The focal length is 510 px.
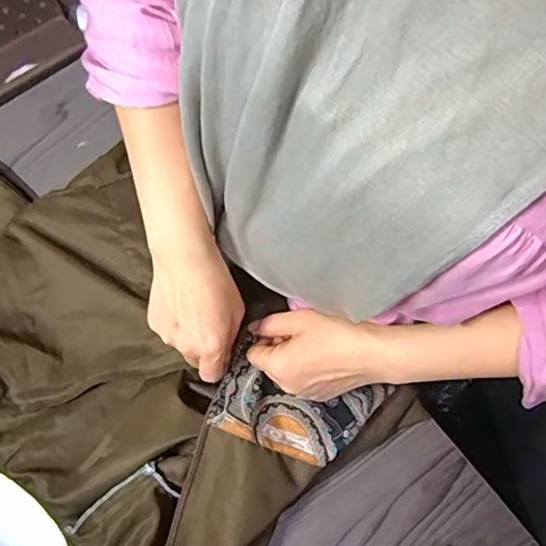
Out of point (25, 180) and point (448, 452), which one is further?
point (25, 180)

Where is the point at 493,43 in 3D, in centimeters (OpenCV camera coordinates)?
(7.3, -7.6, 18.4)

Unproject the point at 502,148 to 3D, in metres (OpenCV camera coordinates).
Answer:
(0.082, -0.044, 0.193)

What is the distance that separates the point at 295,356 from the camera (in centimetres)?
42.7

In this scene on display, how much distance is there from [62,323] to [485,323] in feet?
1.35

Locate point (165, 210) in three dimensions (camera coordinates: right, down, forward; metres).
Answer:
(-0.084, -0.048, 0.402)

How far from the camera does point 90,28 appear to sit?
1.194ft

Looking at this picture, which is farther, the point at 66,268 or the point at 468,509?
the point at 66,268

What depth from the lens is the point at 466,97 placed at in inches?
7.68

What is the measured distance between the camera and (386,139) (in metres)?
0.22

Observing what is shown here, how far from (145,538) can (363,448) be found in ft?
0.73

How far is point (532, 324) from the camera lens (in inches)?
14.01

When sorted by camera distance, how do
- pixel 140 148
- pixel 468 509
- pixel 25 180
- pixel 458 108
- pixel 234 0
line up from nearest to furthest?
pixel 458 108 < pixel 234 0 < pixel 140 148 < pixel 468 509 < pixel 25 180

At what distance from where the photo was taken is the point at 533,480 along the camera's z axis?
0.52 meters

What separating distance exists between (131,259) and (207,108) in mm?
306

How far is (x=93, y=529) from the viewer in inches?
18.15

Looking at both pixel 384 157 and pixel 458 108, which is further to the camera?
pixel 384 157

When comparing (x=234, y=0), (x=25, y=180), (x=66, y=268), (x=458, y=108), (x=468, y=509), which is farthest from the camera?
(x=25, y=180)

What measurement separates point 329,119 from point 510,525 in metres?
0.46

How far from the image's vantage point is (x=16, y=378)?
51.4 cm

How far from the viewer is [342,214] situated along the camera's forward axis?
10.13 inches

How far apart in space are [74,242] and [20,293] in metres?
0.08

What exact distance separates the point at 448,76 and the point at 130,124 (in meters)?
0.26
